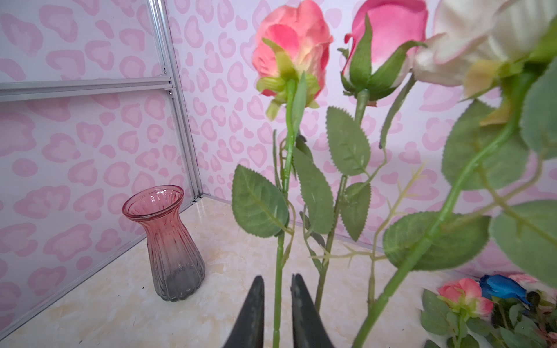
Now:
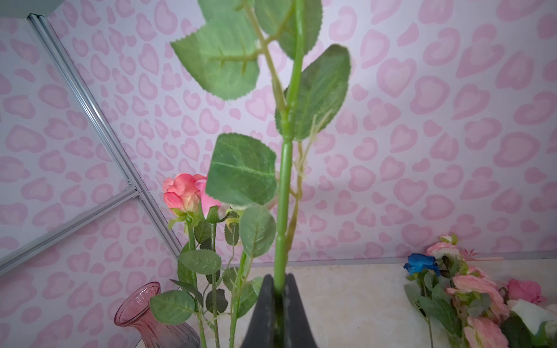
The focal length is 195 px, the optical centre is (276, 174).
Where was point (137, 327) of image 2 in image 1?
[146, 228]
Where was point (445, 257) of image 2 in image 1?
[533, 294]
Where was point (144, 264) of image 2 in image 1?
[156, 169]
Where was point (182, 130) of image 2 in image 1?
[251, 20]
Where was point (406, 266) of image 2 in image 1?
[477, 285]
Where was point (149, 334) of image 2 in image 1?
[155, 241]
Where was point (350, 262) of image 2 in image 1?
hidden
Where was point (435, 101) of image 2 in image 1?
out of view
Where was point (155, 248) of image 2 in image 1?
[172, 159]
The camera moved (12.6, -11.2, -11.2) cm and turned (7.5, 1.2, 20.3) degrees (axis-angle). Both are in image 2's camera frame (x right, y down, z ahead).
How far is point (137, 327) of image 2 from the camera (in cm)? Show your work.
Same point in image 1: (146, 228)
Lens distortion: small, but non-square pixels can throw off triangulation
Depth ~ 43.6 cm
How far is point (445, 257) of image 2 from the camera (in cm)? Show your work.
Same point in image 1: (533, 294)
Lens distortion: small, but non-square pixels can throw off triangulation
Depth ~ 47.5 cm
